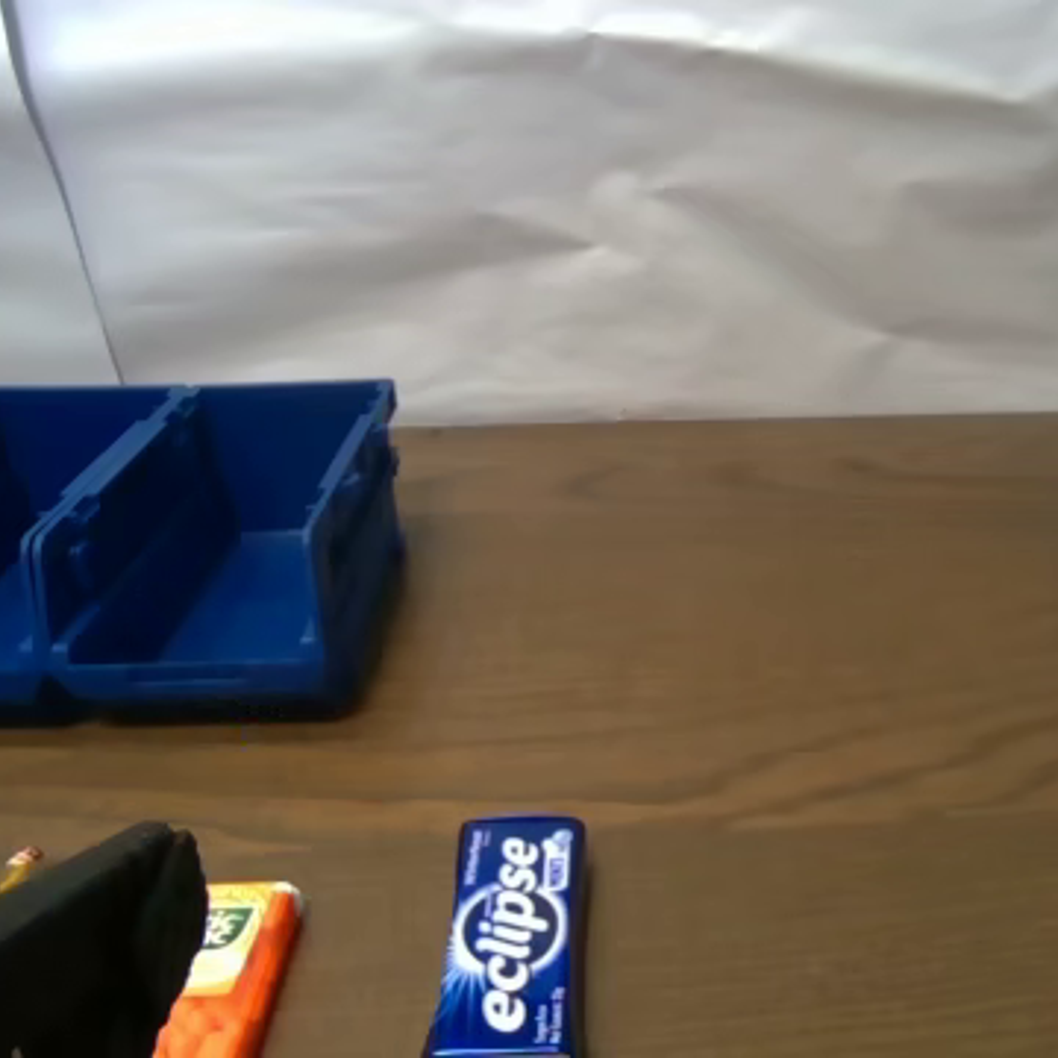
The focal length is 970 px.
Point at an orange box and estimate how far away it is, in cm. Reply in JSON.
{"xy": [242, 941], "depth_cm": 26.8}
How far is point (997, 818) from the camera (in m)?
0.330
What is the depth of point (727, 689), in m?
0.390
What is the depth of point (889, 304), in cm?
58.5
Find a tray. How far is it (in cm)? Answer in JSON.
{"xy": [360, 559], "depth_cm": 39.4}
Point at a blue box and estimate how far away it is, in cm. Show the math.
Location: (509, 938)
Endpoints: (451, 935), (583, 938)
Size in the image = sqrt((583 - 451)^2 + (938 - 935)^2) = 132 px
Physical size: about 3.6 cm
Distance = focal length * physical size / size in the image = 970 * 3.6 / 132 = 26.5 cm
